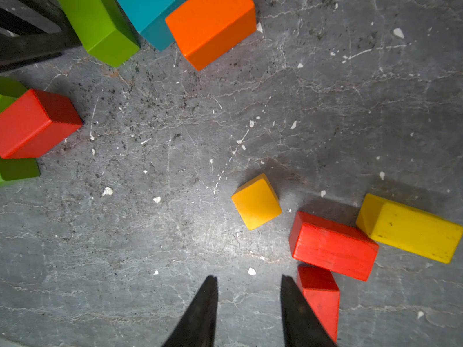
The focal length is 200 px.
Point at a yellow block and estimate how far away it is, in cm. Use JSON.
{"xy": [395, 224], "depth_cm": 14.4}
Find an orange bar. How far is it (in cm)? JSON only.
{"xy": [210, 25], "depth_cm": 13.6}
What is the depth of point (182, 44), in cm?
13.9
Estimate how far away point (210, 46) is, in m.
0.146
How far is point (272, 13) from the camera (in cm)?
15.8
